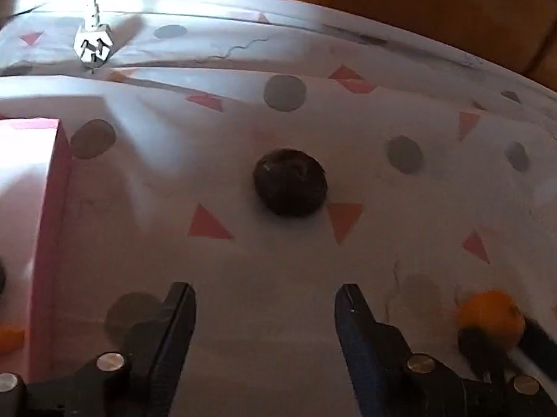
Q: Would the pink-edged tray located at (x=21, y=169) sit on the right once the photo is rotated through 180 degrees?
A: yes
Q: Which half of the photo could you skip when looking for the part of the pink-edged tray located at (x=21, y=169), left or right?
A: right
